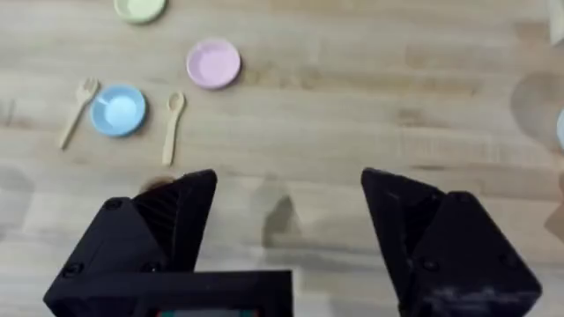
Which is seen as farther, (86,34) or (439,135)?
(86,34)

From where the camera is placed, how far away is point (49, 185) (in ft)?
1.473

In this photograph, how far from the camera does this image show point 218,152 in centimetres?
44.9

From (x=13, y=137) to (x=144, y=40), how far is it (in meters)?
0.235

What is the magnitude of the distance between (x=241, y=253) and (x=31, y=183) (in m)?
0.314

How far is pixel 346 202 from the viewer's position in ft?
1.396

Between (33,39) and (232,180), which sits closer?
(232,180)

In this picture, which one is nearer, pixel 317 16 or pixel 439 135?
pixel 439 135

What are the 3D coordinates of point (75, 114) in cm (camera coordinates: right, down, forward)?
(-30.8, -5.7, 47.1)

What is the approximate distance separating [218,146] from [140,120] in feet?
0.384

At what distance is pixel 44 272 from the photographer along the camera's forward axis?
1.389ft

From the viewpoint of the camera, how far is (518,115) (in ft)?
1.460

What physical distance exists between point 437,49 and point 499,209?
9.39 inches

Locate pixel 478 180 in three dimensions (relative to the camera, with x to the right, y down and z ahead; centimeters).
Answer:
(25.4, 3.5, 42.6)

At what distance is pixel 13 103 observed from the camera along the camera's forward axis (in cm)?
48.0

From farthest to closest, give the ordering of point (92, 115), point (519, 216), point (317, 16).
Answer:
point (317, 16) → point (92, 115) → point (519, 216)

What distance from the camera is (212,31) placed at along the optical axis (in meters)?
0.495

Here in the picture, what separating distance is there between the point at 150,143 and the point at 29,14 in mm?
310

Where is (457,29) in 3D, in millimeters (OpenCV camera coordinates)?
(257, -187, 481)

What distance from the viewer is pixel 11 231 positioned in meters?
0.437

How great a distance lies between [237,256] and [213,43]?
1.007ft

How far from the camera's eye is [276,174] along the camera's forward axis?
1.438ft

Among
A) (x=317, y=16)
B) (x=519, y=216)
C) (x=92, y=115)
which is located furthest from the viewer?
(x=317, y=16)
